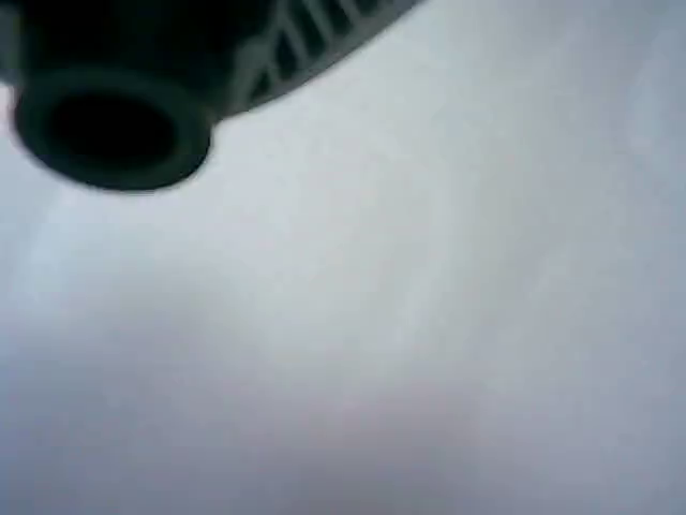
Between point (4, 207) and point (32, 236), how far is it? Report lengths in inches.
0.5 inches or so.

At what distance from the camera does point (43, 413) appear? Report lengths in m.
That's 0.204 meters.

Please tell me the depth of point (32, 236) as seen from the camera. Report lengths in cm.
17.7 centimeters from the camera.

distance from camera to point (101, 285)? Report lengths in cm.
18.3 centimeters or so.

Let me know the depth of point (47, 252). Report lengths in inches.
7.0 inches from the camera.

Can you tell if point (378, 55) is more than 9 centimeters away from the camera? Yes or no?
yes

